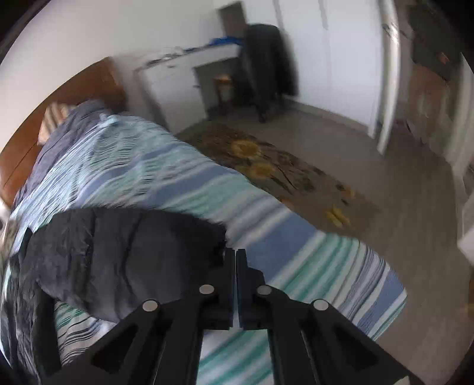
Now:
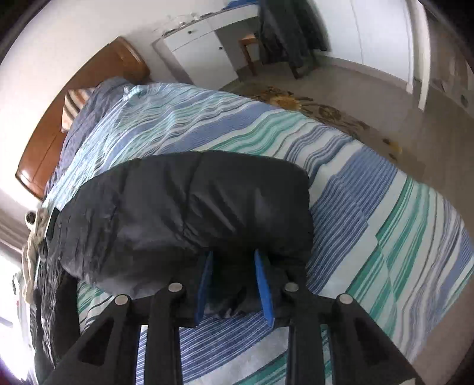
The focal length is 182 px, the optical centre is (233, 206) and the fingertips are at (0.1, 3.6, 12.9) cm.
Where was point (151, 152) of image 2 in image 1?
[122, 203]
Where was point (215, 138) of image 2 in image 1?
[171, 200]
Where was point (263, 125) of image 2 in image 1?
[212, 190]
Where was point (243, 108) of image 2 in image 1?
[198, 170]
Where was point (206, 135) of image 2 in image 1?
[165, 197]
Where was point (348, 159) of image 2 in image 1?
[273, 226]
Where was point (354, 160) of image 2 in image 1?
[278, 226]
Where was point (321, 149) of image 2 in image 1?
[254, 216]
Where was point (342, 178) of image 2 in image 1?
[263, 242]
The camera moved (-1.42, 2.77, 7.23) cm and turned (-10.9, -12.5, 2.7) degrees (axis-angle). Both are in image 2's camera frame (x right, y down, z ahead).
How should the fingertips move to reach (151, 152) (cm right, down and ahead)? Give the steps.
In image 1: (122, 203)
Lens distortion: too large to triangulate
Depth by eye ≈ 27.7 cm
Right of the camera ≈ -13.9 cm
Down from the camera ≈ -9.2 cm
From the fingertips = (right, down, depth) - fingertips = (-13.9, -9.2, 27.7) - (0.1, 3.6, 12.9) = (-14.0, -12.8, 14.8) cm
Would the fingertips close on that exact spot? no
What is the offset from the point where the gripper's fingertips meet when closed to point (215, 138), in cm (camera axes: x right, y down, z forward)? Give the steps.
In image 1: (171, 200)
Lens distortion: too large to triangulate
Depth by eye ≈ 24.2 cm
Right of the camera ≈ -2.6 cm
Down from the camera ≈ -9.6 cm
From the fingertips = (right, down, depth) - fingertips = (-2.6, -9.6, 24.2) - (0.1, 3.6, 12.9) = (-2.7, -13.2, 11.3) cm
Would the fingertips close on that exact spot? no
